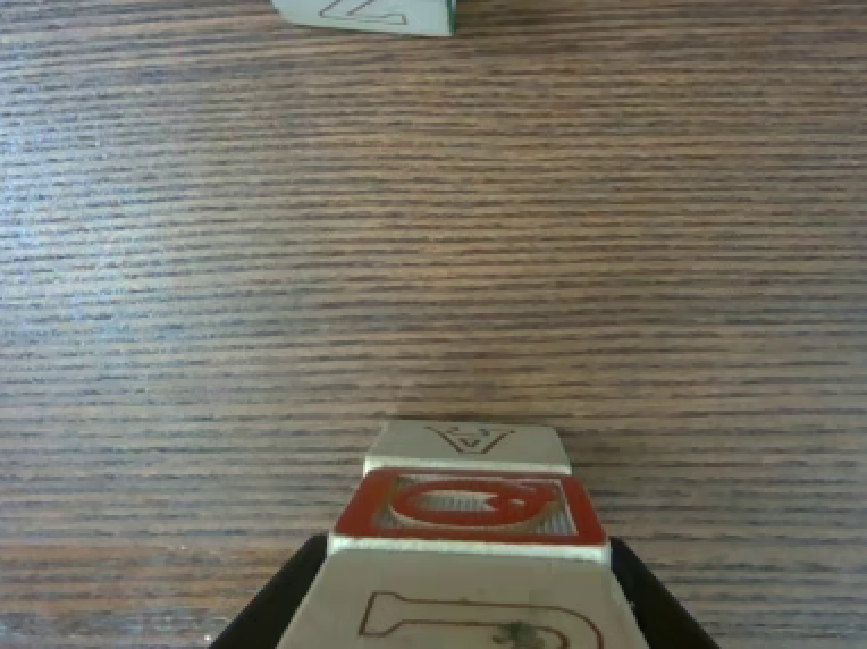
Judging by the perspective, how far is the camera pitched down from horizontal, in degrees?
85
